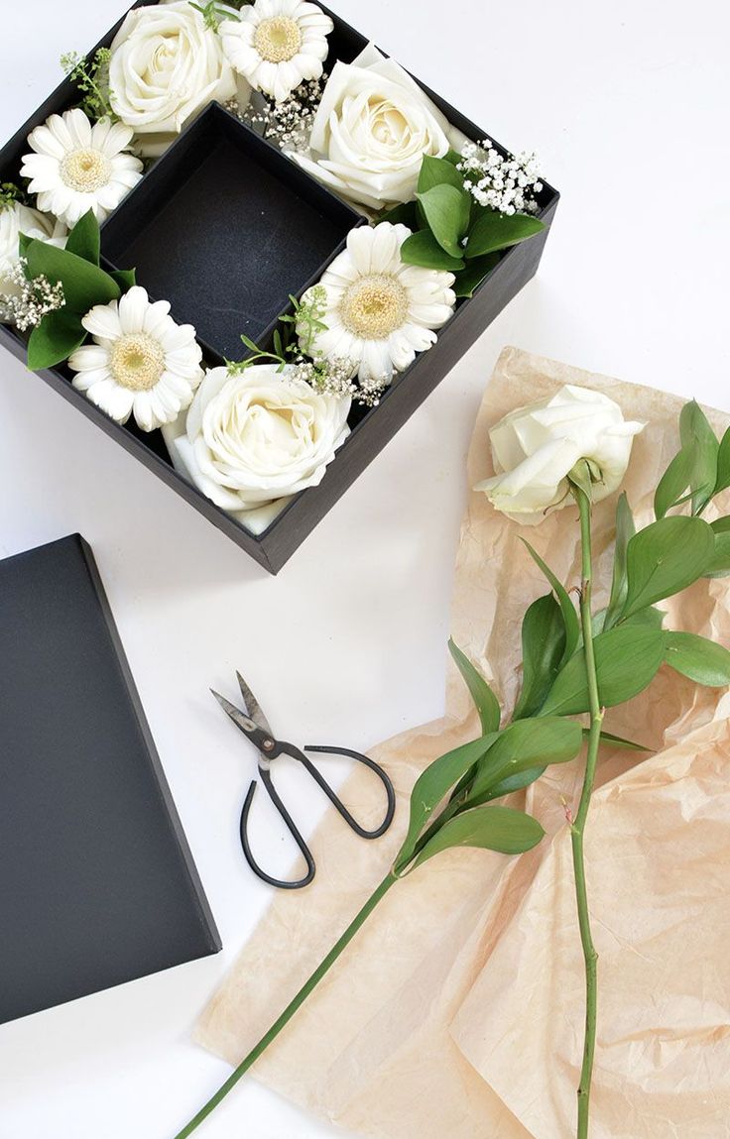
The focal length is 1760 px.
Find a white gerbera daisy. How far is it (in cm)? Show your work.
Pixel: (381, 304)
Endpoints: (369, 384), (392, 224)
Span in pixels = √((392 - 369)² + (384 - 224)²) = 162 px
Actual span ≈ 7.0 cm
Depth = focal length · actual span / span in pixels = 1760 · 7.0 / 162 = 76.0 cm
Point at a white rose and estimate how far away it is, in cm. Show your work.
Pixel: (256, 440)
Endpoints: (175, 463), (347, 412)
Span in pixels = √((347 - 175)² + (463 - 412)²) = 179 px
Actual span ≈ 7.8 cm
Depth = focal length · actual span / span in pixels = 1760 · 7.8 / 179 = 76.7 cm
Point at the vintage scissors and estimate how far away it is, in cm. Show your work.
Pixel: (268, 756)
Endpoints: (236, 674), (315, 870)
Span in pixels = √((315 - 236)² + (870 - 674)²) = 211 px
Actual span ≈ 10.4 cm
Depth = focal length · actual span / span in pixels = 1760 · 10.4 / 211 = 86.7 cm
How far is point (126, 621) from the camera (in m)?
0.895
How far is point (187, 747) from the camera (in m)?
0.886
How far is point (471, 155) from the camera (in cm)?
77.5
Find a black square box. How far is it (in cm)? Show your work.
Pixel: (227, 232)
Endpoints: (115, 209), (333, 255)
Span in pixels = √((333 - 115)² + (255 - 209)²) = 223 px
Actual span ≈ 10.5 cm
Depth = focal length · actual span / span in pixels = 1760 · 10.5 / 223 = 82.9 cm
